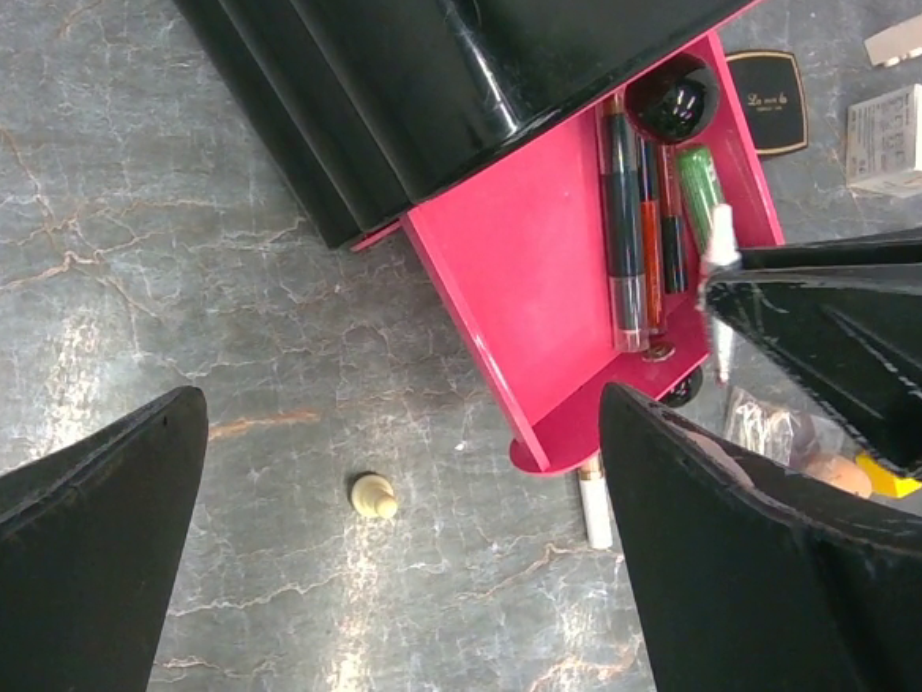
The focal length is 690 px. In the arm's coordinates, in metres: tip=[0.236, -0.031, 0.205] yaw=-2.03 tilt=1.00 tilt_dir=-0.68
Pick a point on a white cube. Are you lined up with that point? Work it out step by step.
White cube: at (913, 141)
Going straight down, the gripper lands at: (277, 383)
Error right in the picture ≈ 0.387 m
Error up in the picture ≈ 0.145 m
Picture right, in the arm's axes = (cos(yaw), sin(yaw)) = (cos(-2.03), sin(-2.03)) = (-0.443, -0.896)
Picture up, in the arm's axes = (-sin(yaw), cos(yaw)) = (0.896, -0.443)
Move = error right × picture right + error up × picture up = 0.387 × (-0.443, -0.896) + 0.145 × (0.896, -0.443) = (-0.042, -0.411) m
Goal = tip + move = (0.236, -0.031) + (-0.042, -0.411) = (0.194, -0.442) m
Length of the move = √((-0.042)² + (-0.411)²) = 0.413 m
Lined up (within 0.02 m)? 0.413 ≥ 0.02, so no
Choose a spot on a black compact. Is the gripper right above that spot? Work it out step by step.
Black compact: at (771, 100)
Going straight down, the gripper lands at: (277, 383)
Error right in the picture ≈ 0.299 m
Error up in the picture ≈ 0.170 m
Picture right, in the arm's axes = (cos(yaw), sin(yaw)) = (cos(-2.03), sin(-2.03)) = (-0.443, -0.896)
Picture up, in the arm's axes = (-sin(yaw), cos(yaw)) = (0.896, -0.443)
Move = error right × picture right + error up × picture up = 0.299 × (-0.443, -0.896) + 0.170 × (0.896, -0.443) = (0.020, -0.343) m
Goal = tip + move = (0.236, -0.031) + (0.020, -0.343) = (0.256, -0.374) m
Length of the move = √(0.020² + (-0.343)²) = 0.344 m
Lined up (within 0.02 m)? 0.344 ≥ 0.02, so no
